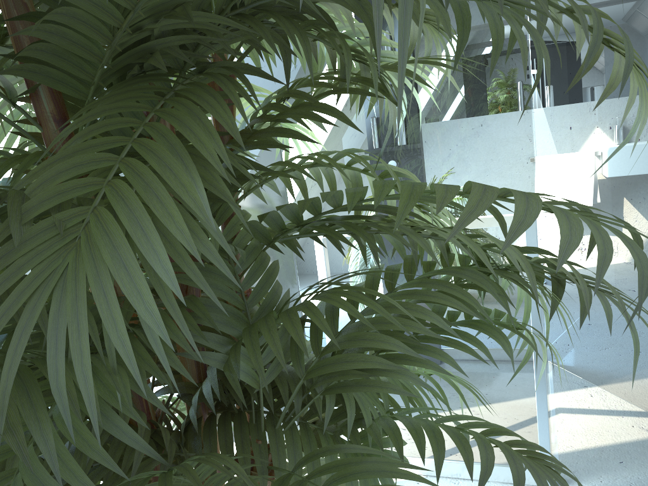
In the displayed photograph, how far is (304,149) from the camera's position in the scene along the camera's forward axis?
5.85 feet

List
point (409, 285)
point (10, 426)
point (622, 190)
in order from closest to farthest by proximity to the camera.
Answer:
point (10, 426) → point (409, 285) → point (622, 190)

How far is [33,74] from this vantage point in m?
0.41

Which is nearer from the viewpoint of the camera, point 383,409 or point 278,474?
point 278,474

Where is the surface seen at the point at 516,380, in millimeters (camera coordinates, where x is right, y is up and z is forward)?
(580, -412, 1688)

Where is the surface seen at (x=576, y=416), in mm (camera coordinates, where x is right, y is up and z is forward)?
(949, -652, 2106)

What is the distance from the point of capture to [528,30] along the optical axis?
0.47m

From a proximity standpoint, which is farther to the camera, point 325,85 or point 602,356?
point 602,356

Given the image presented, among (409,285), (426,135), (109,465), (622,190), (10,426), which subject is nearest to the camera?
(10,426)

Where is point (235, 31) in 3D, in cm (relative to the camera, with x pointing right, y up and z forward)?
(-8, 20, 54)

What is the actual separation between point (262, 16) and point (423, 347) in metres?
0.36

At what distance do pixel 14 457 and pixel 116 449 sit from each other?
0.08 m

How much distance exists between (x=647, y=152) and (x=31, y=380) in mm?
2043

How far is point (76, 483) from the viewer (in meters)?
0.37

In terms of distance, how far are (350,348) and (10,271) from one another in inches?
13.7

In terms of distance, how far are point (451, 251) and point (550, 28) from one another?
119cm

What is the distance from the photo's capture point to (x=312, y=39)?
0.58 m

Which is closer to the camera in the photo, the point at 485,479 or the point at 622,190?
the point at 485,479

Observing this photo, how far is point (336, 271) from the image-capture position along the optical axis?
1.83 m

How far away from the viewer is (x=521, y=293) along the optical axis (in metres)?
0.74

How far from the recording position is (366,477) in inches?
17.5

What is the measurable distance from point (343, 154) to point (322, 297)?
20cm

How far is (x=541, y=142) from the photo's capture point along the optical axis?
7.98ft
